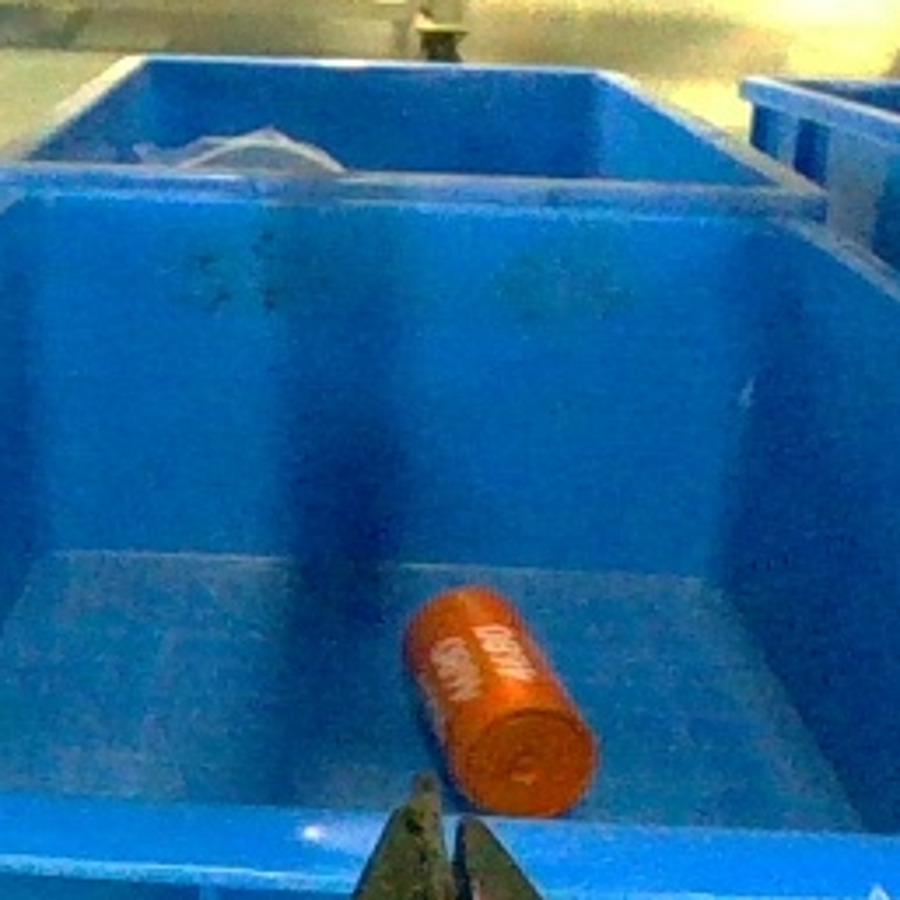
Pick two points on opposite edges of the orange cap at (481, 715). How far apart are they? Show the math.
True size ~ 4.5 cm
Endpoints: (435, 745), (554, 671)
Size in pixels = sqrt((554 - 435)**2 + (745 - 671)**2) = 140 px
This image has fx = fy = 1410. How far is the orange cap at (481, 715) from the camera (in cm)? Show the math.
Distance from the camera = focal length * true size / size in pixels = 1410 * 4.5 / 140 = 45.3 cm
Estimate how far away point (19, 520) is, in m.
0.562
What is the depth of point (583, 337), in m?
0.565
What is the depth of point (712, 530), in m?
0.590
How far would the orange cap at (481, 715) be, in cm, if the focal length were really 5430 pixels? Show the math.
Distance from the camera = focal length * true size / size in pixels = 5430 * 4.5 / 140 = 174.5 cm
